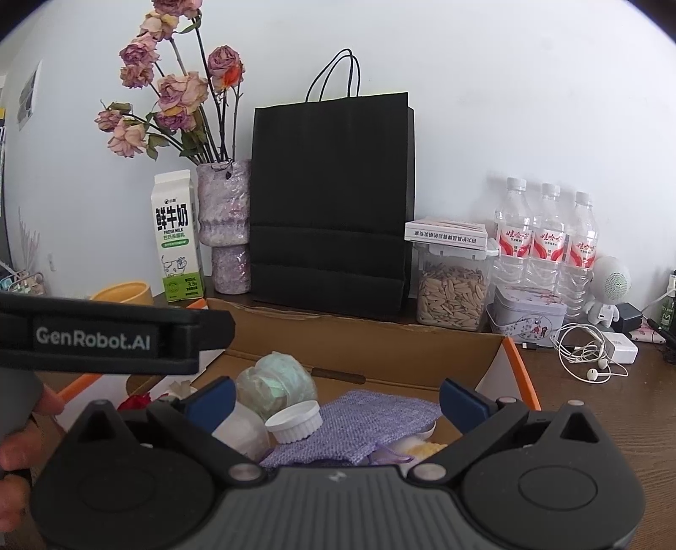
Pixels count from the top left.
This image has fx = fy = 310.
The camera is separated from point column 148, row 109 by 57.8 cm.
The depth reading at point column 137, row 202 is 69.0 cm.
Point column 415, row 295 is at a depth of 46.8 cm.
